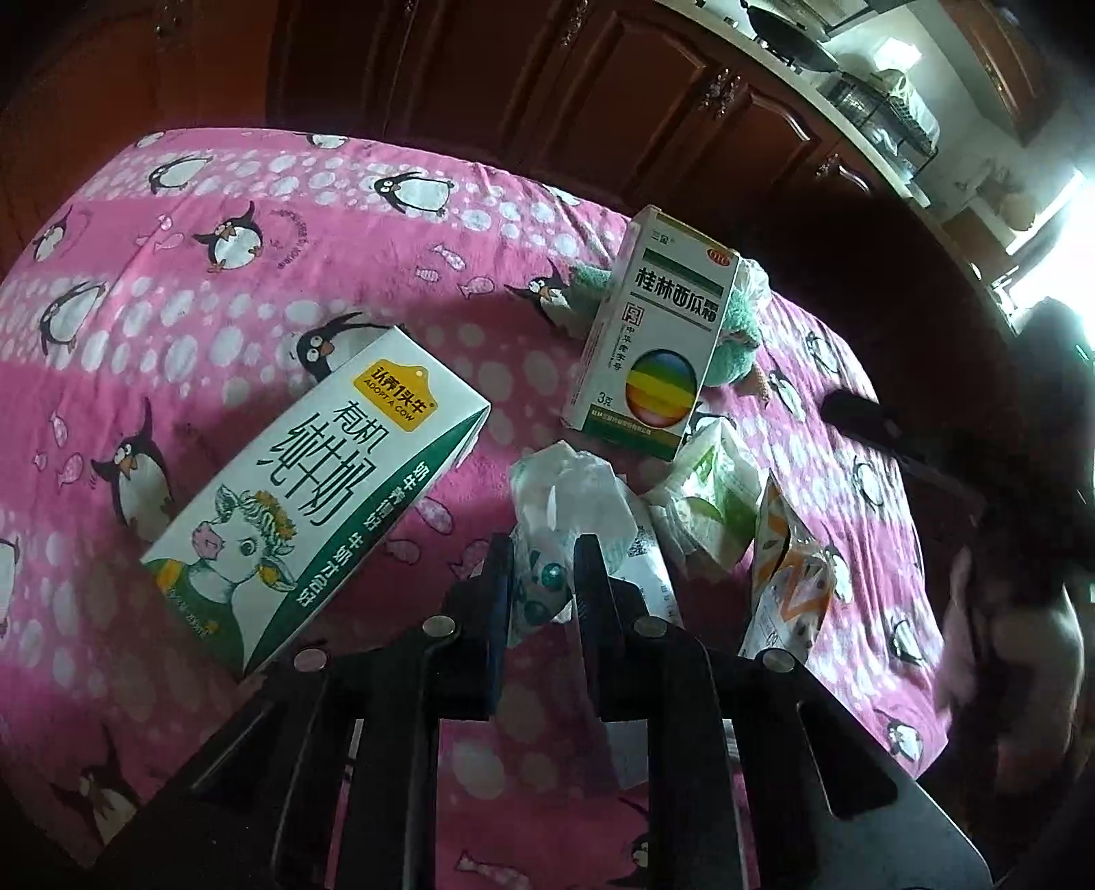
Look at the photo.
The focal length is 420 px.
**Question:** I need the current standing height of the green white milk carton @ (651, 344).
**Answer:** 78 millimetres

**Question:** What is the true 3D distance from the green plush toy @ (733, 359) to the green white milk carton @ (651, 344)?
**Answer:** 69 millimetres

